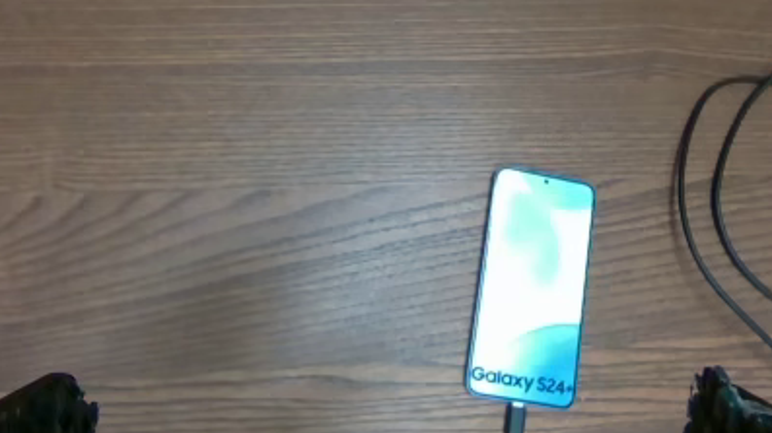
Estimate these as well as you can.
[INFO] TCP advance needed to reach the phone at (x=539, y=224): 0.32 m
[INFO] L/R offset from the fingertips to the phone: 0.10 m right
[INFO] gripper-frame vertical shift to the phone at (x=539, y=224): 0.15 m down
